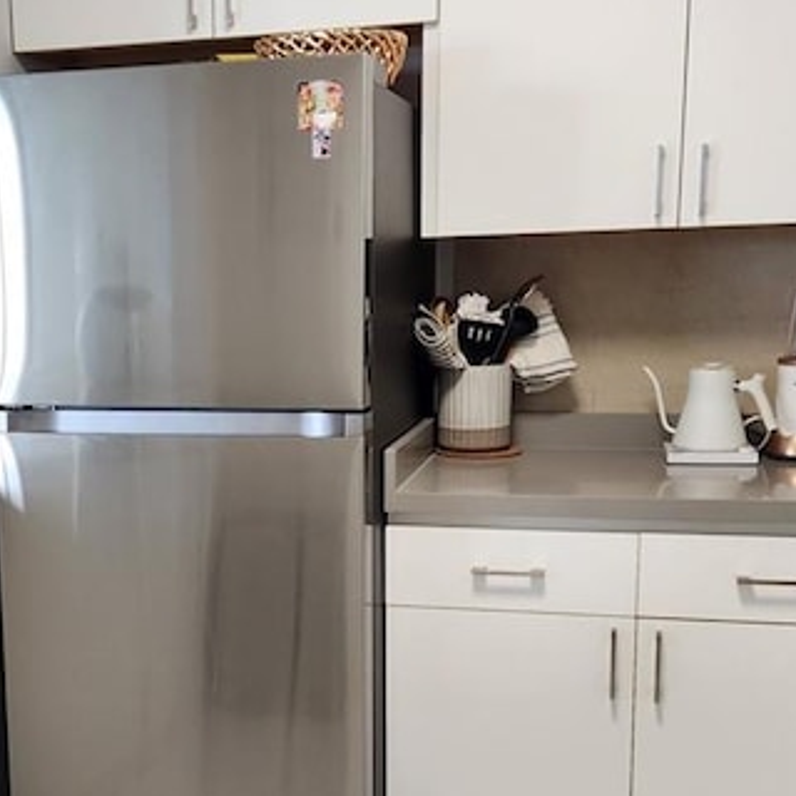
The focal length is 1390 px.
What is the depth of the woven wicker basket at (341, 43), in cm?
254.3
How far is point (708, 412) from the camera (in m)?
2.596
